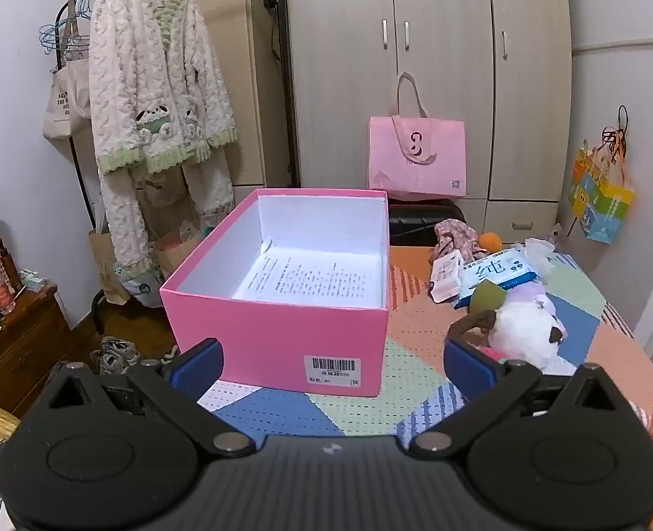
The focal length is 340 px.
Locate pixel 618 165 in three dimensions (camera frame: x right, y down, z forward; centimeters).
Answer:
(87.3, -29.7, 71.8)

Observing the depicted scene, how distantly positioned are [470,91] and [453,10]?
0.986ft

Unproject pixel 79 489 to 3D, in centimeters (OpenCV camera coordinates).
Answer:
(-4.3, 3.9, 3.8)

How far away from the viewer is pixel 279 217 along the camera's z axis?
547mm

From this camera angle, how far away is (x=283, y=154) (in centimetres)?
143.1

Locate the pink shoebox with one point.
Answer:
[280,299]

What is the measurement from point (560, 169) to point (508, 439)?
56.35 inches

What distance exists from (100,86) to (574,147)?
1600mm

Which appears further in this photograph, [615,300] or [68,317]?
[68,317]

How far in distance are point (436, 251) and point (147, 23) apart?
1004 millimetres

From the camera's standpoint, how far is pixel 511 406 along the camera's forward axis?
2.70 inches

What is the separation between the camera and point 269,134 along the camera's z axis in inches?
51.46

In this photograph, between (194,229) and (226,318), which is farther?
(194,229)

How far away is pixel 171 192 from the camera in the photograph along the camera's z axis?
134.7 centimetres

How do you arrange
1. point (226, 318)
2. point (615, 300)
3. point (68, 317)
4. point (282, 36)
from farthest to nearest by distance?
point (68, 317)
point (282, 36)
point (615, 300)
point (226, 318)

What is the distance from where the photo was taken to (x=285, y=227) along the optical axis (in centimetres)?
55.3

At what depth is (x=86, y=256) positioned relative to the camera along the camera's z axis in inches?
51.39

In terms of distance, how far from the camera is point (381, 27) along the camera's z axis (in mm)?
930
